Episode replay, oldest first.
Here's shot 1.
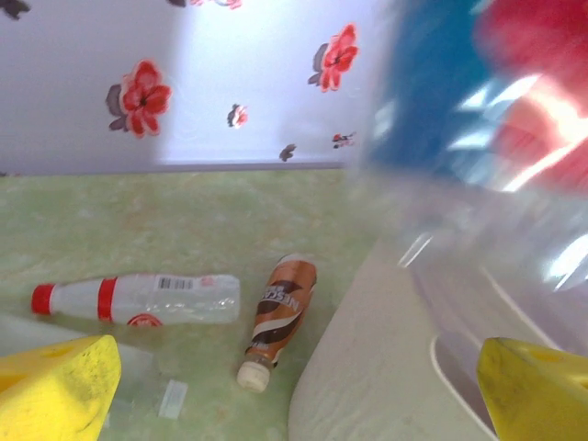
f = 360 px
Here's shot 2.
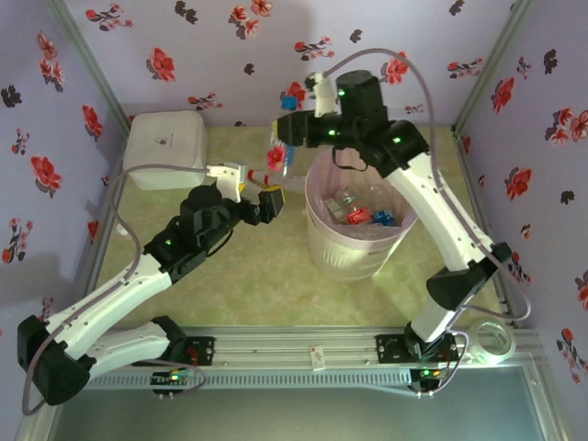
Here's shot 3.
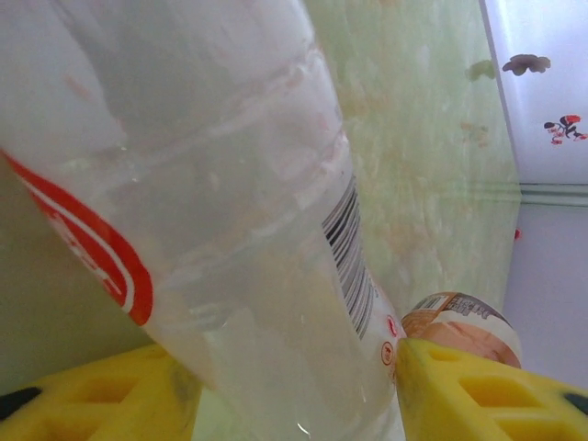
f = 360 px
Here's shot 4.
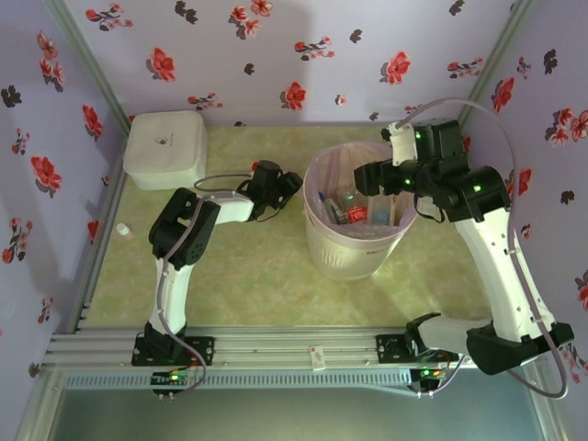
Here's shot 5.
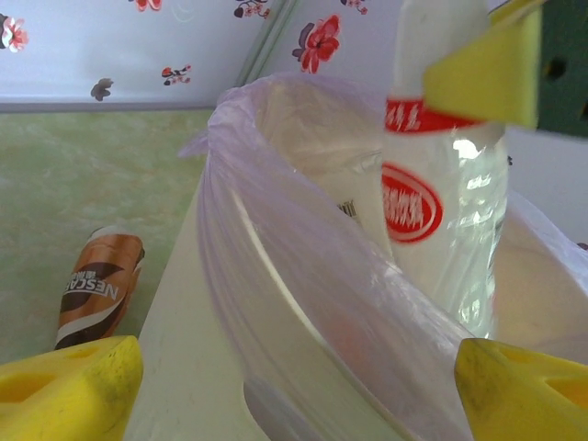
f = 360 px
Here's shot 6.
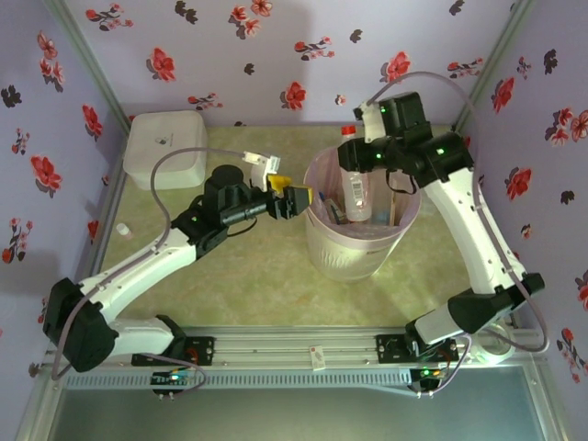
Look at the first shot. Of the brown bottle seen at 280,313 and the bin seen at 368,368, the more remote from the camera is the brown bottle.
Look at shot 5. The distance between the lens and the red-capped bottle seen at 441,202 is 15.8 cm.
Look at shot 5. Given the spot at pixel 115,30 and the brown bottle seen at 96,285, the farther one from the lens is the spot at pixel 115,30.
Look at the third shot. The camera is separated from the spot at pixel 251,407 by 7.6 cm.
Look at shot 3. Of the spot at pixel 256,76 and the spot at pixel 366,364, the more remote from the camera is the spot at pixel 366,364.
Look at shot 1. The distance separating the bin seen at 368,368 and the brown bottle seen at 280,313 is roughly 18.7 cm.
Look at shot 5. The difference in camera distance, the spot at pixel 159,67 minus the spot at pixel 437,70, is 49.5 cm.
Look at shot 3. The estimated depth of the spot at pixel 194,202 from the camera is 6.1 cm.
